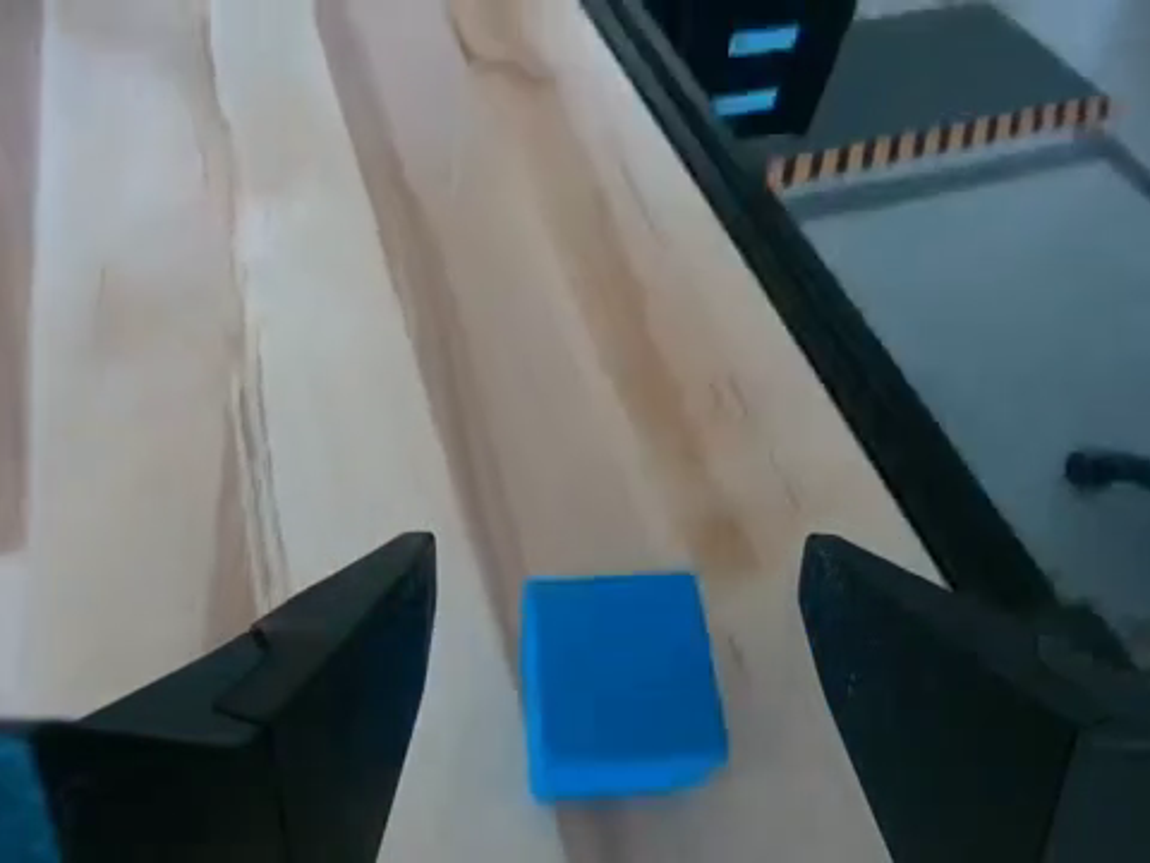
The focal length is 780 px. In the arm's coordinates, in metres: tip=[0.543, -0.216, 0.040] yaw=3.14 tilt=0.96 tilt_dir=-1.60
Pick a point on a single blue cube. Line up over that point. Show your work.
Single blue cube: at (619, 684)
Going straight down, the gripper lands at: (620, 621)
Error right in the image: about -0.001 m
Error up in the image: about -0.010 m
Image right, in the arm's axes = (cos(yaw), sin(yaw)) = (cos(3.14), sin(3.14)) = (-1.000, 0.002)
Image up, in the arm's axes = (-sin(yaw), cos(yaw)) = (-0.002, -1.000)
Move = error right * image right + error up * image up = -0.001 * (-1.000, 0.002) + (-0.010) * (-0.002, -1.000) = (0.001, 0.010) m
New position = tip + move = (0.543, -0.216) + (0.001, 0.010) = (0.544, -0.206) m
Length of the move = sqrt(0.001^2 + 0.010^2) = 0.010 m
Lined up before the move (within 0.02 m)? 0.010 < 0.02, so yes
